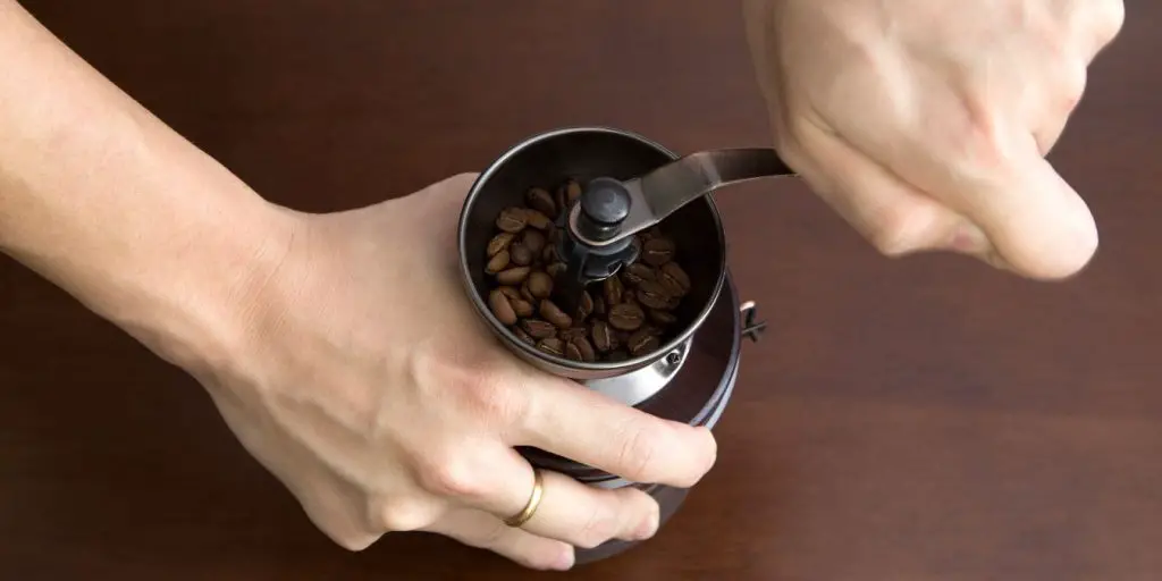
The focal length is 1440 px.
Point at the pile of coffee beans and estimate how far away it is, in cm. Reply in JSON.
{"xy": [600, 304], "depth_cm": 47.8}
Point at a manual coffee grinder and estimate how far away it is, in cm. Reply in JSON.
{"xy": [615, 246], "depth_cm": 44.6}
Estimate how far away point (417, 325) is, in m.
0.471
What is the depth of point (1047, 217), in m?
0.389
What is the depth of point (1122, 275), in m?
0.612
